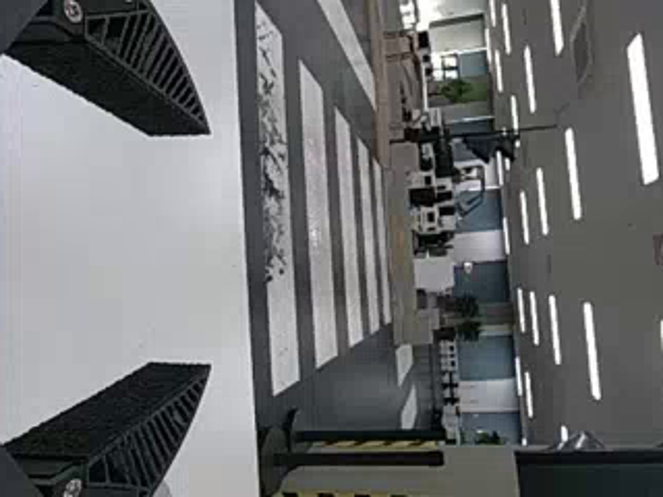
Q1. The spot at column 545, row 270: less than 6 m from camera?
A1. no

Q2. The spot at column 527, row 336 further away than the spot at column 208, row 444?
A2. yes

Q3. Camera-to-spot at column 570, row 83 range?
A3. 5.69 m

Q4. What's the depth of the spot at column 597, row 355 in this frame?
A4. 5.45 m

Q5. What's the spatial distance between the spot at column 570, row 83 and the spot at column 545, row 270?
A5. 3.80 m

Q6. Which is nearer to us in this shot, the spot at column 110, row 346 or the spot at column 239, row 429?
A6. the spot at column 110, row 346

